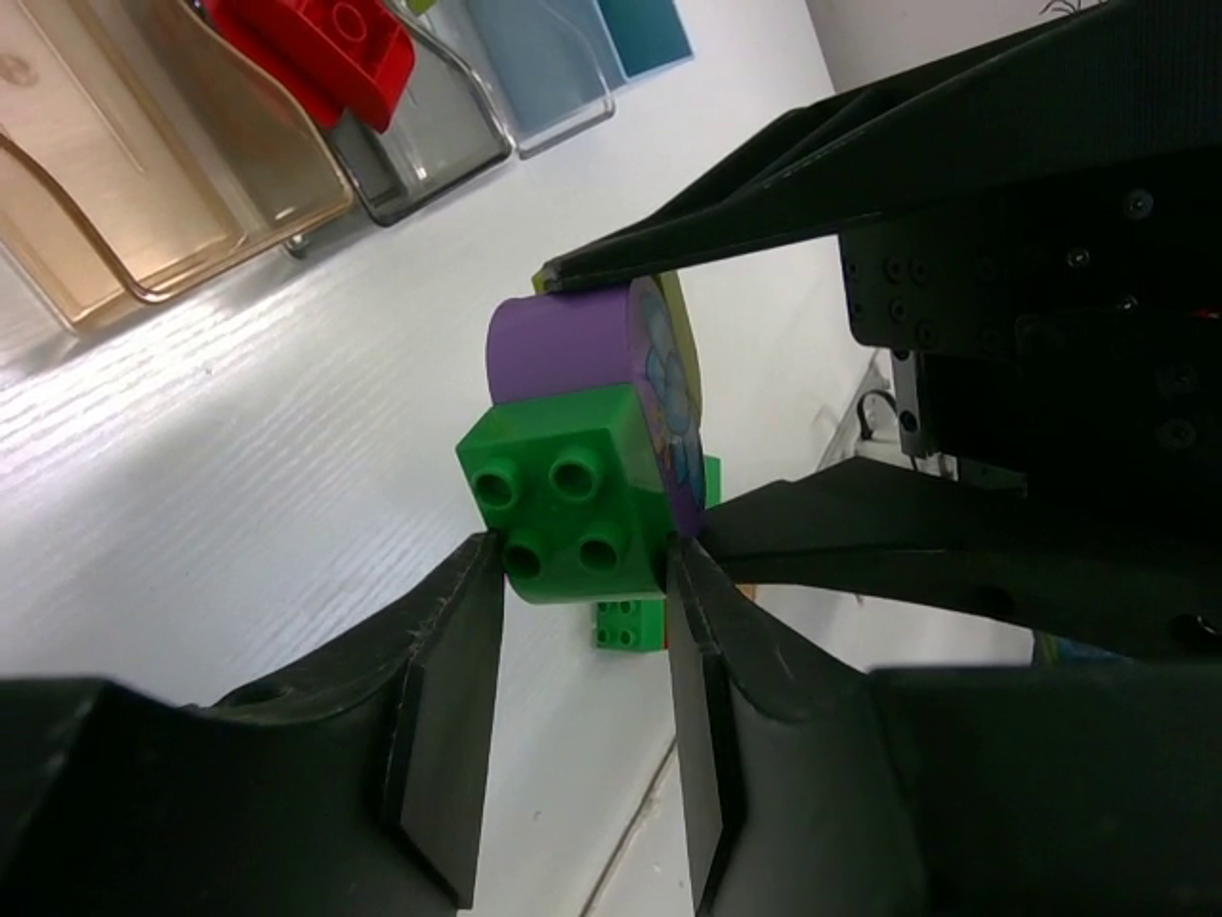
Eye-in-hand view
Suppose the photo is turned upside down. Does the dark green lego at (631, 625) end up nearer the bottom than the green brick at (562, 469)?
no
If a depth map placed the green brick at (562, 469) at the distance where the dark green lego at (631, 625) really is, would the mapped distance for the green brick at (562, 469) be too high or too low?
too high
